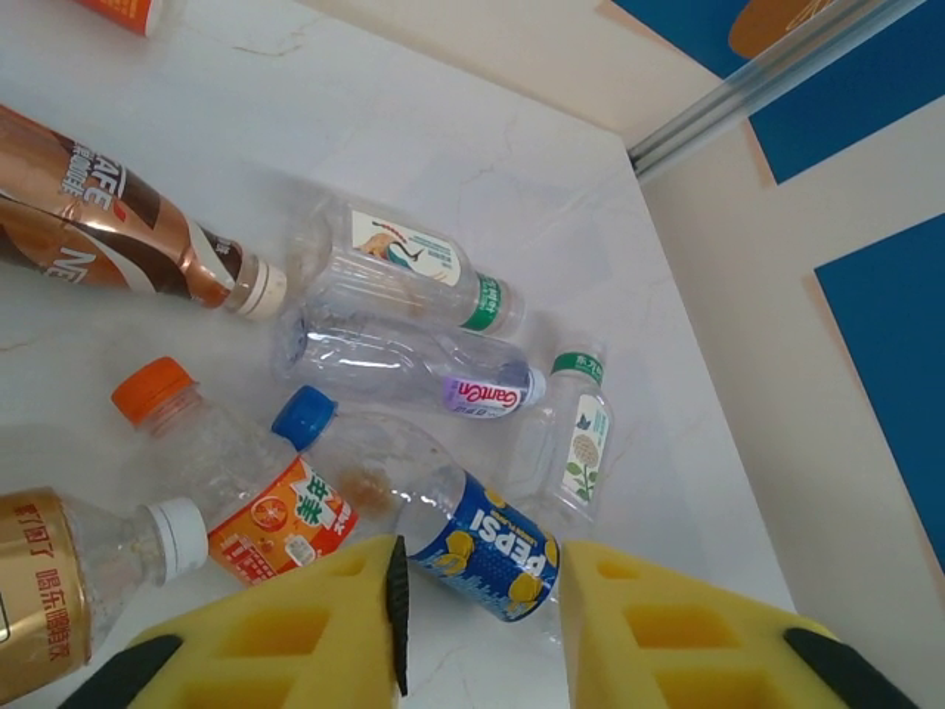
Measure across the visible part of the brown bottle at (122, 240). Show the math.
Actual span ≈ 4.9 cm
Edge pixels: (101, 285), (150, 186)
Apparent span = √((150 − 101)² + (285 − 186)²) = 110 px
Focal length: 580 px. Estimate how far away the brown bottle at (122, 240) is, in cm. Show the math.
Distance from the camera = focal length × actual span / apparent span = 580 × 4.9 / 110 = 25.8 cm
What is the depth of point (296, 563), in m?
0.237
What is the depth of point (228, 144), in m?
0.356
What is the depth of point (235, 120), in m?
0.365
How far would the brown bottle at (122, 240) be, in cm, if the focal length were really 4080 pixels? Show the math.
Distance from the camera = focal length × actual span / apparent span = 4080 × 4.9 / 110 = 181.7 cm
